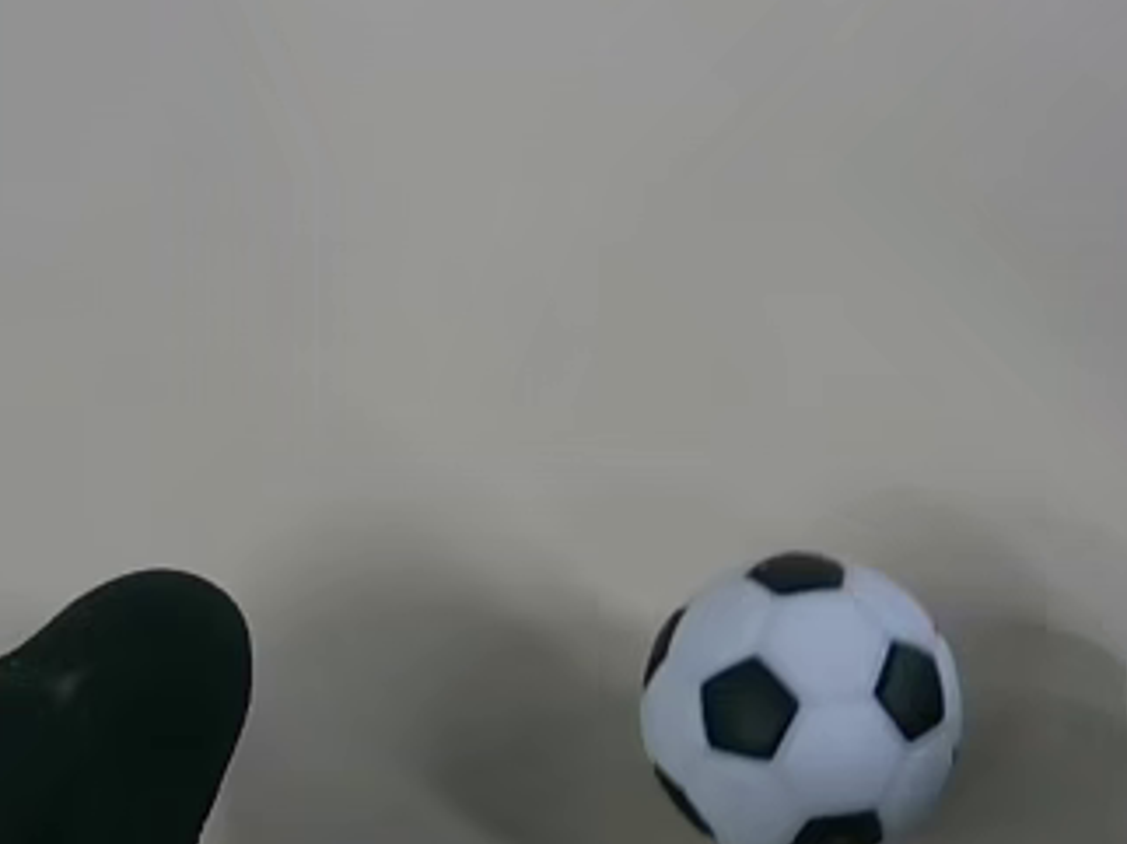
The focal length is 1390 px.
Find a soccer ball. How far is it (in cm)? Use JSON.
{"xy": [803, 698], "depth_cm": 9.0}
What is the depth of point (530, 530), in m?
0.116
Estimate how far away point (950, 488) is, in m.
0.119
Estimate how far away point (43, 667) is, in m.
0.078
